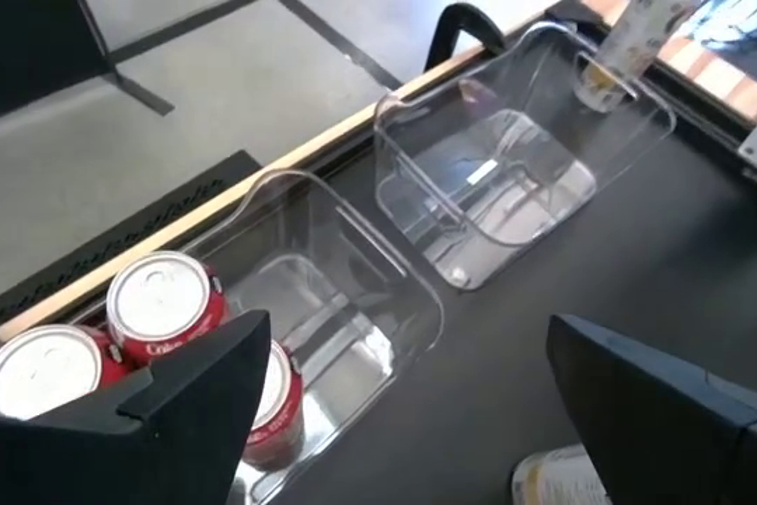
my fingertips and the red can located at x=275, y=439: how far apart (cm)? 18.0 centimeters
